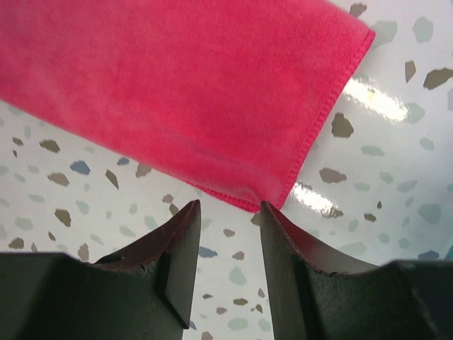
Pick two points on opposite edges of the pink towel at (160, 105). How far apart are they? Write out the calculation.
Real size: about 24.1 cm
Edges: (14, 105), (333, 105)
Apparent size = 333 - 14 = 319 px
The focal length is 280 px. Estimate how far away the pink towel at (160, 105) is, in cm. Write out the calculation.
Depth = focal length * real size / apparent size = 280 * 24.1 / 319 = 21.2 cm
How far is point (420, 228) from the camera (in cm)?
22.1
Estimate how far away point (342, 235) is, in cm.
23.2
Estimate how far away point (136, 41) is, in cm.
20.0
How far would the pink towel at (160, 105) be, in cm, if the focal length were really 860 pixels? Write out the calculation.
Depth = focal length * real size / apparent size = 860 * 24.1 / 319 = 65.0 cm
